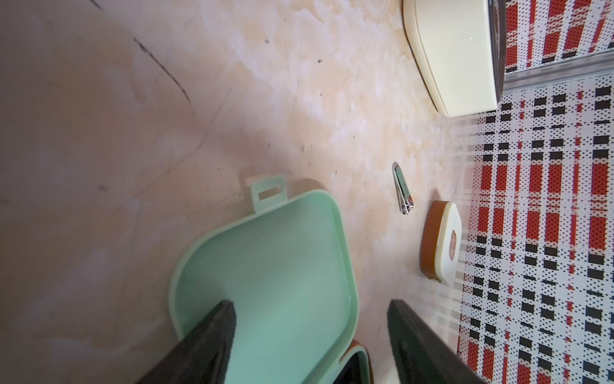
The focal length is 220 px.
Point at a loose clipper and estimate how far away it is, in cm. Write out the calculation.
Pixel: (403, 189)
Endpoints: (398, 163), (408, 213)
Size in pixels = √((408 - 398)² + (213 - 163)²) = 51 px
Physical size ≈ 5.8 cm
Distance from the camera = focal length · physical size / size in pixels = 220 · 5.8 / 51 = 25.0 cm
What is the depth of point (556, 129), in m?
0.55
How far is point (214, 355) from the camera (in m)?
0.08
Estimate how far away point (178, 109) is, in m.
0.08
